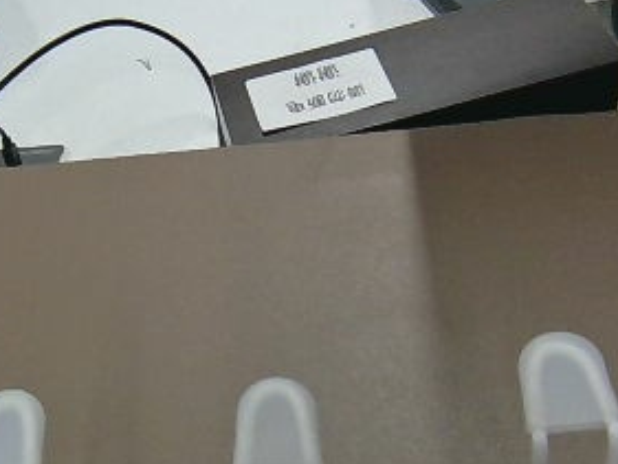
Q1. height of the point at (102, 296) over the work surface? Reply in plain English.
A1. Its height is 0.0 centimeters.

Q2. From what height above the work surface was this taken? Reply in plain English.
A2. It's 36.3 centimeters up.

